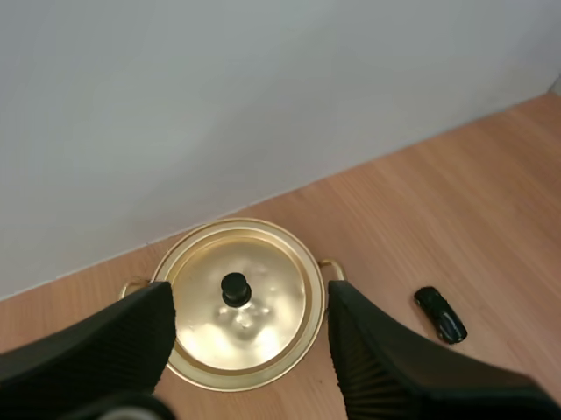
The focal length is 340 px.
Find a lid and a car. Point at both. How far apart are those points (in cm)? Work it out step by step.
Lid: at (264, 325), depth ≈ 31.0 cm
Car: at (440, 313), depth ≈ 37.5 cm
Gap in the image plane ≈ 19.1 cm
Depth gap = 37.5 − 31.0 = 6.5 cm
Total distance = √(gap in the image plane² + depth gap²) = √(19.1² + 6.5²) = 20.2 cm
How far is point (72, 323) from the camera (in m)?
0.38
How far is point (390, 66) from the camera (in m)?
0.38
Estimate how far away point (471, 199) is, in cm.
48.6
